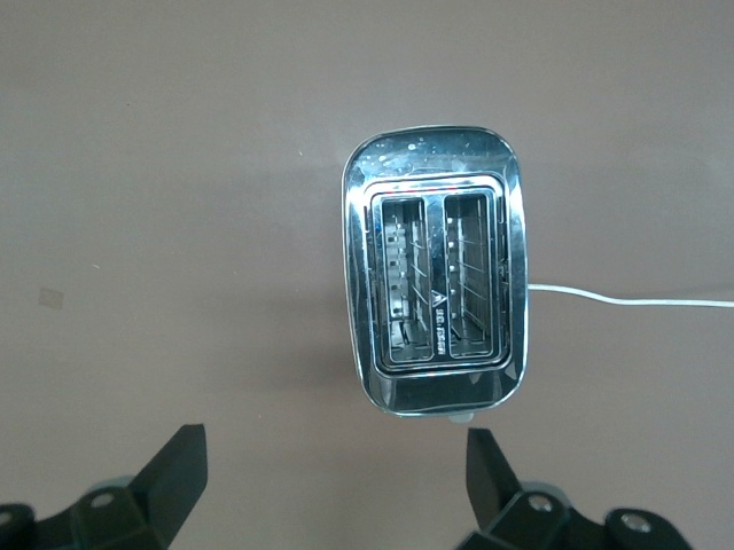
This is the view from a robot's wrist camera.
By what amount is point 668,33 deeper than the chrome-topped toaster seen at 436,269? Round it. Point 668,33 is farther by 6 inches.
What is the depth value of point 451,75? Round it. The depth is 21 inches.
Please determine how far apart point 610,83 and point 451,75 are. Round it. Roughly 8 inches in a straight line.
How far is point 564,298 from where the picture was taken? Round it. The camera is 22 inches from point 564,298.
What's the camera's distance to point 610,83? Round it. 21 inches from the camera.
